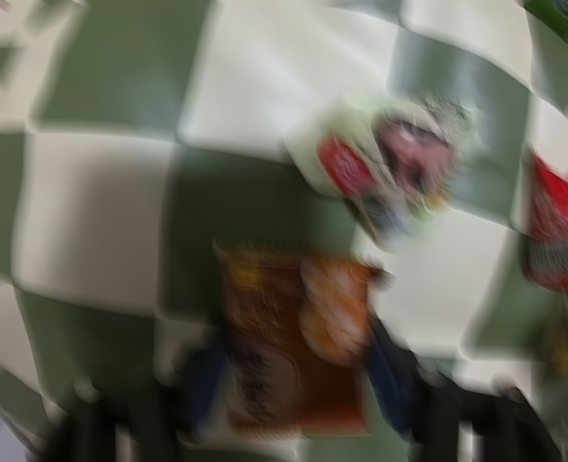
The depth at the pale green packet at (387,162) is 9.3 cm.
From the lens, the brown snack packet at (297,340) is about 9.8 cm away.
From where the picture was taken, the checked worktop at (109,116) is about 9.9 cm away.
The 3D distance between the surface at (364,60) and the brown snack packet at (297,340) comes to 11.4 cm.
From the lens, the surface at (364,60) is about 9.9 cm away.
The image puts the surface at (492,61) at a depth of 9.4 cm.
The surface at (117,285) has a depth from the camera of 10.3 cm.
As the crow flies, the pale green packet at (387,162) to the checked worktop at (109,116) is 11.5 cm.
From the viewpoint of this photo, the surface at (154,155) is 10.2 cm away.
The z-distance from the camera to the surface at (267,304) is 9.8 cm.
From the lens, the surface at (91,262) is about 10.1 cm away.
